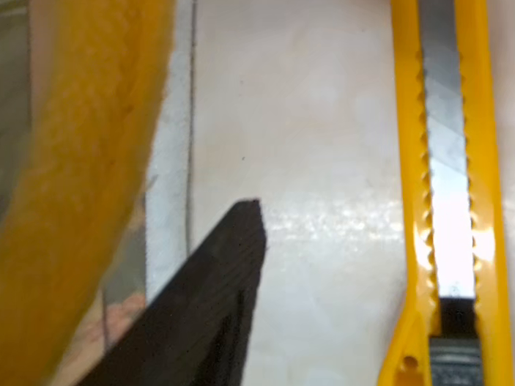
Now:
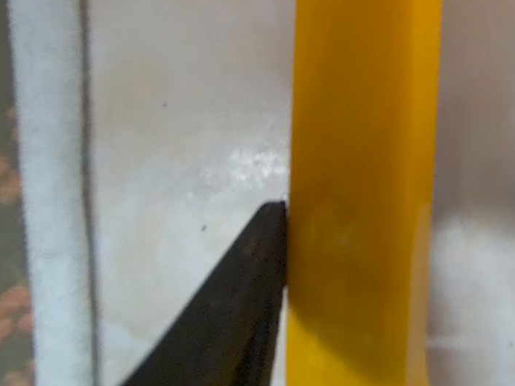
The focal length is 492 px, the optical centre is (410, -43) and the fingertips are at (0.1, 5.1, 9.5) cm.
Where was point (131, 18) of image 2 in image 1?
[222, 98]
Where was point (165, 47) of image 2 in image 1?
[245, 118]
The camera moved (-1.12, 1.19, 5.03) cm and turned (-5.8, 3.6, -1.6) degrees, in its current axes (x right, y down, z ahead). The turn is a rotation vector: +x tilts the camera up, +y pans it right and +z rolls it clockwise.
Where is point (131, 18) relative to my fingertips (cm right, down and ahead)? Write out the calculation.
Match in image 1: (222, 98)
Lens distortion: small
With the camera's turn undone = (222, 98) rotated by (5.8, -3.6, 1.6) degrees = (187, 43)
Disparity in x = 187 - 131 = 56 px
Pixels from centre = 187 - 410 = -223 px
Depth = (focal length * move right - pixels from centre * move ahead) / disparity = (492 * (-1.12) - (-223) * 5.03) / 56 = (-551.04 - (-1121.69)) / 56 = 570.65 / 56 = 10.2 cm
Right of the camera = (x - centre x) * depth / focal length = (131 - 410) * 10.2 / 492 = -5.8 cm
Down from the camera = (y - centre y) * depth / focal length = (18 - (-43)) * 10.2 / 492 = 1.3 cm
Offset = (right, down, depth) - fingertips = (-5.8, 1.3, 10.2) - (0.1, 5.1, 9.5) = (-5.9, -3.8, 0.7) cm
If I closed now, would that point be between the fingertips? no
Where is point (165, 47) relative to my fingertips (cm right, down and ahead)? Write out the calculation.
Match in image 1: (245, 118)
Lens distortion: small
With the camera's turn undone = (245, 118) rotated by (5.8, -3.6, 1.6) degrees = (211, 62)
Disparity in x = 211 - 165 = 46 px
Pixels from centre = 211 - 410 = -199 px
Depth = (focal length * move right - pixels from centre * move ahead) / disparity = (492 * (-1.12) - (-199) * 5.03) / 46 = (-551.04 - (-1000.97)) / 46 = 449.93 / 46 = 9.8 cm
Right of the camera = (x - centre x) * depth / focal length = (165 - 410) * 9.8 / 492 = -4.9 cm
Down from the camera = (y - centre y) * depth / focal length = (47 - (-43)) * 9.8 / 492 = 1.8 cm
Offset = (right, down, depth) - fingertips = (-4.9, 1.8, 9.8) - (0.1, 5.1, 9.5) = (-5.0, -3.3, 0.3) cm
If I closed now, would that point be between the fingertips? no
